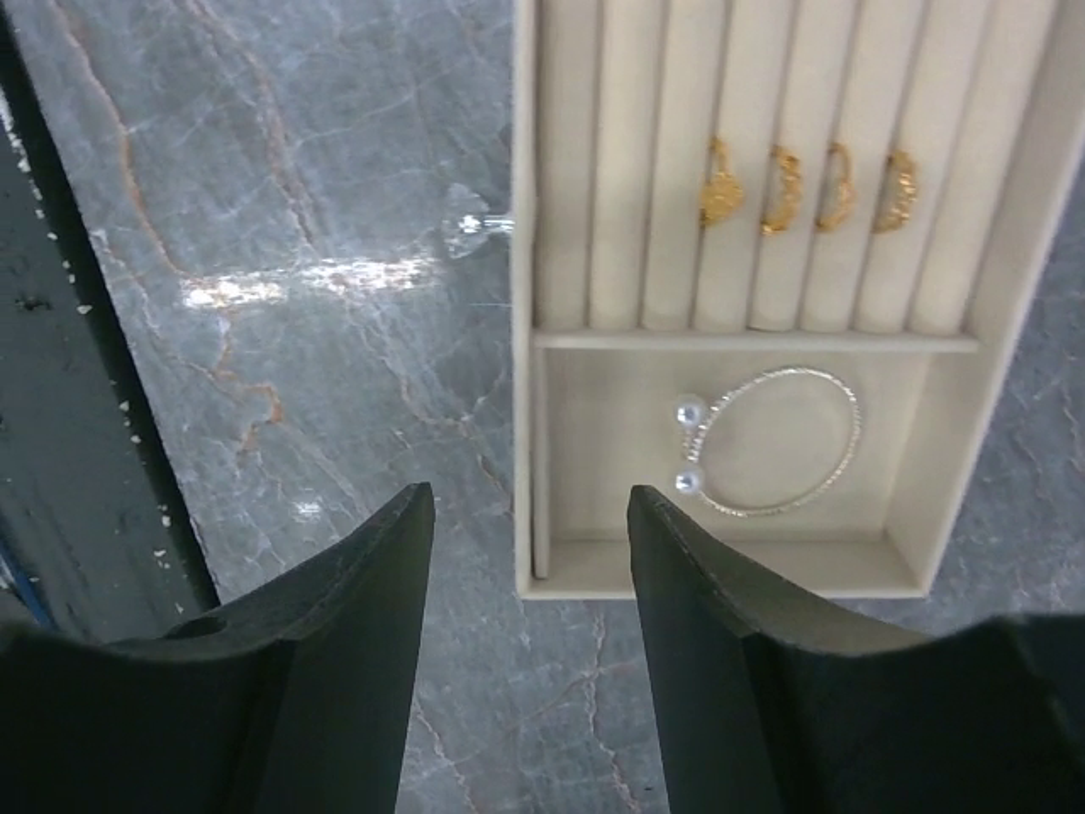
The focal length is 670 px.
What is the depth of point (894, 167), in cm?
16.8
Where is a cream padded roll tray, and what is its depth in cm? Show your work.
Pixel: (641, 306)
Endpoints: (512, 299), (1029, 299)
Apparent span = 1029 - 512 = 517 px
Physical span ≈ 13.3 cm
Distance from the camera = focal length · physical span / apparent span = 670 · 13.3 / 517 = 17.2 cm
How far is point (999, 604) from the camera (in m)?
0.25
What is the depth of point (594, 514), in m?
0.23
